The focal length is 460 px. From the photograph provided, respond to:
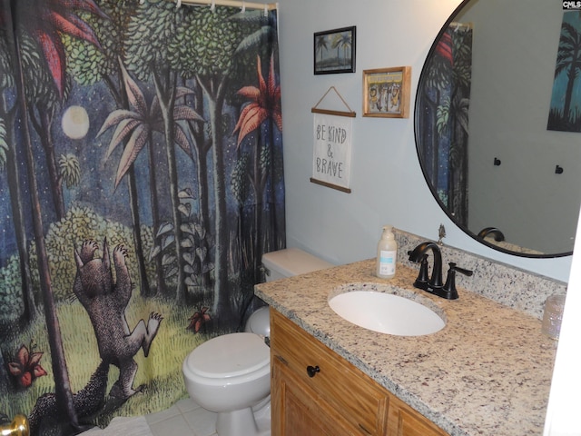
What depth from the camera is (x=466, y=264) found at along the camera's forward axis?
4.81ft

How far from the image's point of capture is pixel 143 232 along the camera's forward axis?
6.95ft

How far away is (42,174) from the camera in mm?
1860

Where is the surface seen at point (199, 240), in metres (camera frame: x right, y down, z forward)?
(-0.45, 0.11, 2.26)

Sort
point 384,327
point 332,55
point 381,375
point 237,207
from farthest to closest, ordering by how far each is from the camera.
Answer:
point 237,207, point 332,55, point 384,327, point 381,375

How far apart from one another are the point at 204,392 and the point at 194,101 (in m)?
1.28

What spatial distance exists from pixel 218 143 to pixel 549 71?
4.74ft

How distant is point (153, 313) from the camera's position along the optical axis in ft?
7.37

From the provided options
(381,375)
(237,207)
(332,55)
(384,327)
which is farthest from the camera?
(237,207)

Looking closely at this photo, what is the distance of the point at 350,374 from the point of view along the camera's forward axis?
1.16 meters

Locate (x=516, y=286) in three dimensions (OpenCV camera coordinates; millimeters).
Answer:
(655, 198, 1323)

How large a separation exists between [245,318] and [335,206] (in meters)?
0.88

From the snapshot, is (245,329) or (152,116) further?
(245,329)

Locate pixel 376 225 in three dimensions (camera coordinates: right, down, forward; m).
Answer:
(0.35, 0.03, 1.86)

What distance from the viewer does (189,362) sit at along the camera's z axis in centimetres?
195

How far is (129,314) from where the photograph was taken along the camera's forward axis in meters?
2.17

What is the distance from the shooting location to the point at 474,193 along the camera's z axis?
144 centimetres

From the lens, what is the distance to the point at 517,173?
1309mm

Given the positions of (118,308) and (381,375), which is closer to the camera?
(381,375)

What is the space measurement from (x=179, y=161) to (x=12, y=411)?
1.32 metres

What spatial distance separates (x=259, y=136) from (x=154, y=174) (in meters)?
0.56

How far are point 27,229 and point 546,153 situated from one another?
188 cm

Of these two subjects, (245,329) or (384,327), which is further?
(245,329)
